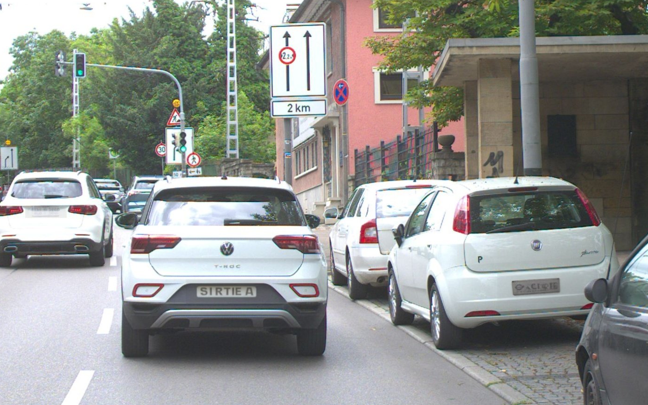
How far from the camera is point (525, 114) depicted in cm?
2495

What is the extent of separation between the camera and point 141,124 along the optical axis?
7564cm

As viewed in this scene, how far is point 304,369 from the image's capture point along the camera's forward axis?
13122 millimetres

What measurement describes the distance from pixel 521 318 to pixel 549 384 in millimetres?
1714

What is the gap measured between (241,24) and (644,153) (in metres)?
50.3

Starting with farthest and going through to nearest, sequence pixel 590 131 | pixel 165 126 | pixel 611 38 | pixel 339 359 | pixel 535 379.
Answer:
pixel 165 126 > pixel 611 38 > pixel 590 131 > pixel 339 359 > pixel 535 379

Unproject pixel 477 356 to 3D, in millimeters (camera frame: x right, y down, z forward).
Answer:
(1348, 1339, 14011)

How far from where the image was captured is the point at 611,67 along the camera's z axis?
26004mm

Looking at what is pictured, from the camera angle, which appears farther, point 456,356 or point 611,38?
point 611,38

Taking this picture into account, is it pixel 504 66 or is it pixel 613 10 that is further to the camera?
pixel 613 10

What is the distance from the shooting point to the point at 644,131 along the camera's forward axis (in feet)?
92.5

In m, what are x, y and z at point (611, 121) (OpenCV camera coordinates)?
(5.07, -1.42, 28.22)

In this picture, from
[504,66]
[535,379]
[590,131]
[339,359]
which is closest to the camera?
[535,379]

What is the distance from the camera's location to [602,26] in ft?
93.5

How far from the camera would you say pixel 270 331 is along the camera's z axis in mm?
12682

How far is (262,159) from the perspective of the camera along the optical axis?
201 ft

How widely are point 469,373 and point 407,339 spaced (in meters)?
2.58

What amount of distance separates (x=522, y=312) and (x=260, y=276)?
2444mm

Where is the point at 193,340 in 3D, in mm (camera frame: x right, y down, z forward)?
(-1085, 1140, 13266)

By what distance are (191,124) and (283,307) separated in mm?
58083

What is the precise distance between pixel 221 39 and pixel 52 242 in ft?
172

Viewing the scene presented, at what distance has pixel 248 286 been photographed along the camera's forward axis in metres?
12.7
